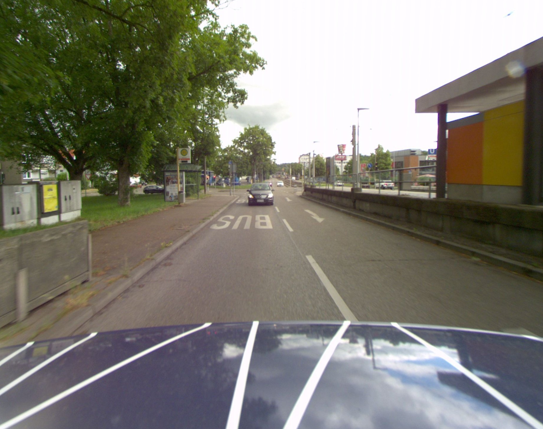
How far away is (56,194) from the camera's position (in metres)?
8.56

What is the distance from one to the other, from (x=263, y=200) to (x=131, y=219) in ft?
33.7

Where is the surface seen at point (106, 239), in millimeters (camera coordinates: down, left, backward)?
(691, 4647, -7395)

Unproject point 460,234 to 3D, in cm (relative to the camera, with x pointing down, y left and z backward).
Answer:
(43, -426, -649)

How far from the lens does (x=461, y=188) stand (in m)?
6.59

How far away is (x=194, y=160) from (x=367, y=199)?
24.9 m

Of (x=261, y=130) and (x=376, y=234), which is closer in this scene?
(x=376, y=234)

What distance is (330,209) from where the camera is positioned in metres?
15.6

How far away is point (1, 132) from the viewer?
798 cm

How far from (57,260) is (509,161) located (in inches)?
300

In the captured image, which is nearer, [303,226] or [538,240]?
[538,240]

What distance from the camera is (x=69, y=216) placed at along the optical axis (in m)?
9.23

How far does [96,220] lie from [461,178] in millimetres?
11471

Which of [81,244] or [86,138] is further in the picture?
[86,138]

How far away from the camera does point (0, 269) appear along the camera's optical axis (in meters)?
2.58

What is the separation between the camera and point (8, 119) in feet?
24.8

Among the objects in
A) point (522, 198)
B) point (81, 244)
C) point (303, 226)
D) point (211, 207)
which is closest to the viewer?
point (81, 244)

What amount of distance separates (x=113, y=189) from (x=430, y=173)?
3392 centimetres

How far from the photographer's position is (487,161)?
5.78 meters

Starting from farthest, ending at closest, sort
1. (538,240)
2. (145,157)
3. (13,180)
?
(13,180) > (145,157) > (538,240)

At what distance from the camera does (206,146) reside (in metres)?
28.9

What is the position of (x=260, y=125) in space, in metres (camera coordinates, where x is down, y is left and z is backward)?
(-21.88, 3.00, -64.78)

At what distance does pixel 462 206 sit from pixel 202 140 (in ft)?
85.1
